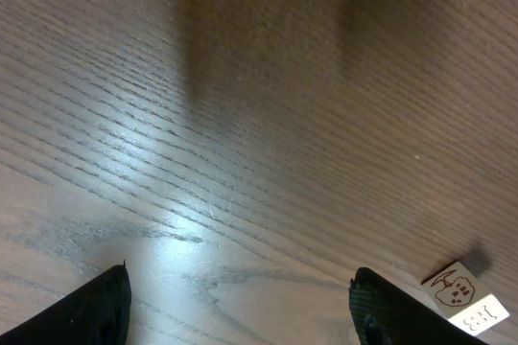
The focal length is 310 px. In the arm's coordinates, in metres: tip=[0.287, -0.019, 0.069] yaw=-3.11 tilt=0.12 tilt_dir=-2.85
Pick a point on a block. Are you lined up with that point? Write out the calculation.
Block: at (472, 310)
Going straight down, the gripper lands at: (223, 173)
Offset right in the picture ≈ 0.150 m
Offset up in the picture ≈ -0.084 m
Picture right, in the arm's axes = (cos(yaw), sin(yaw)) = (cos(-3.11), sin(-3.11)) = (-1.000, -0.032)
Picture up, in the arm's axes = (-sin(yaw), cos(yaw)) = (0.032, -1.000)
Move = offset right × picture right + offset up × picture up = 0.150 × (-1.000, -0.032) + (-0.084) × (0.032, -1.000) = (-0.153, 0.079) m
Goal = tip + move = (0.287, -0.019) + (-0.153, 0.079) = (0.134, 0.060) m
Distance to move = √((-0.153)² + 0.079²) = 0.172 m
Lined up (within 0.02 m)? 0.172 ≥ 0.02, so no
